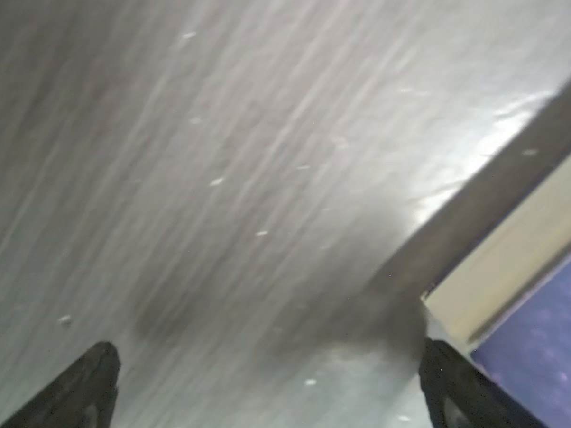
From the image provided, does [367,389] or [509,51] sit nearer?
[509,51]

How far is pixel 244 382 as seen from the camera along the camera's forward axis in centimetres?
11.0

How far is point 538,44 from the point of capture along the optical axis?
8.1 centimetres

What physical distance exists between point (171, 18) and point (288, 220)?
0.200 ft

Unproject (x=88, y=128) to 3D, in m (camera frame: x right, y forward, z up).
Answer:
(-0.057, 0.087, 0.023)

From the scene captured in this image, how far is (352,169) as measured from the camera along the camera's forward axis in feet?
0.29

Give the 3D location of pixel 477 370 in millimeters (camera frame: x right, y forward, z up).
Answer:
(49, 89, -37)

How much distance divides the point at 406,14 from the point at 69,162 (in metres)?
0.10

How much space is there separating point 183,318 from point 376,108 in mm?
84

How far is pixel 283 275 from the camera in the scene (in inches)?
3.91

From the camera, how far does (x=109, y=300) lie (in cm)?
10.2

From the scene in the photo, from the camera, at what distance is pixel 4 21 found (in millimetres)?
78

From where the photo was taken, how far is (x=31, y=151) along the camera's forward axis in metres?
0.09

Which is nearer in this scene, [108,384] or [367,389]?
[108,384]

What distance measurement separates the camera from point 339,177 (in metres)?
0.09

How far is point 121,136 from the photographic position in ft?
0.29

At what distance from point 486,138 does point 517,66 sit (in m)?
0.02

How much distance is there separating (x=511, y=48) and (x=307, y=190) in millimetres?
62

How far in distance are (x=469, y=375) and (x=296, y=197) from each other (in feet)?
0.20

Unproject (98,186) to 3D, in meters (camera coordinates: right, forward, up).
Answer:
(-0.056, 0.092, 0.008)

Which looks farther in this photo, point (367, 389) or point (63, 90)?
point (367, 389)
